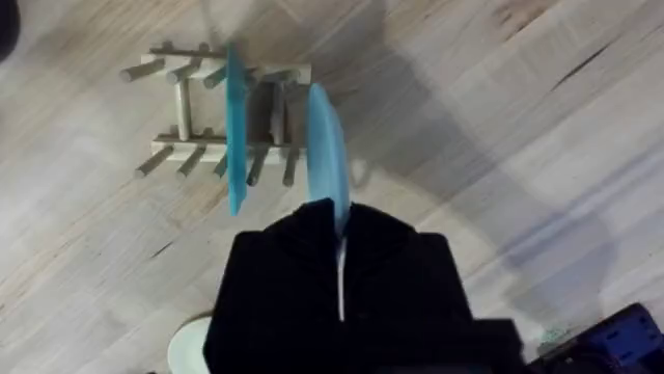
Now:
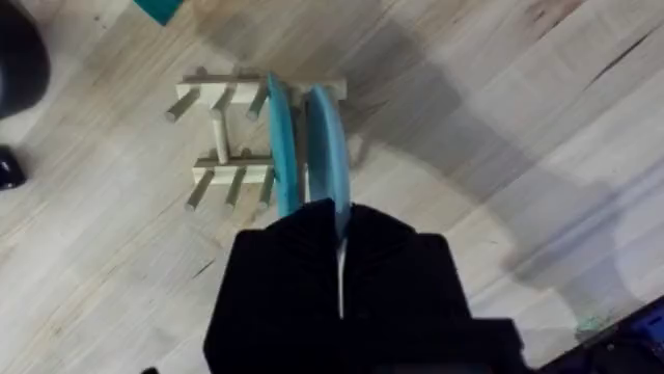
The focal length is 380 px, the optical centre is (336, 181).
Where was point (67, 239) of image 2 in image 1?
[21, 207]
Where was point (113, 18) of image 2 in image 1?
out of view
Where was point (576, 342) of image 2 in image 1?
[536, 355]
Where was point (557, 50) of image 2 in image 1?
[522, 53]
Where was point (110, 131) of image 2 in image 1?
[77, 96]
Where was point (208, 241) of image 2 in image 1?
[168, 220]
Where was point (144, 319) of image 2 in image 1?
[95, 301]
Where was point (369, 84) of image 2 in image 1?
[341, 71]
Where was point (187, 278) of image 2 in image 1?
[143, 259]
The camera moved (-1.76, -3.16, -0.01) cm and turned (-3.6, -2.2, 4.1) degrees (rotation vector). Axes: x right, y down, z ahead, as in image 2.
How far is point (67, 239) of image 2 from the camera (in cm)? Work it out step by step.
In image 1: (21, 207)
Lens distortion: small
With the camera's turn undone = (21, 207) rotated by (3.6, 2.2, -4.1) degrees = (48, 204)
Parallax in y = 204 − 239 = -35 px
Pixels from centre = 204 − 181 = 23 px
Depth = (focal length × move down − pixels from centre × move ahead) ÷ parallax = (380 × (-3.16) − 23 × (-0.01)) ÷ (-35) = (-1200.8 − (-0.23)) ÷ (-35) = -1200.57 ÷ (-35) = 34.3 cm
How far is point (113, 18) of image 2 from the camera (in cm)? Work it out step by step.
In image 1: out of view, so can't triangulate
Depth ≈ 26.9 cm
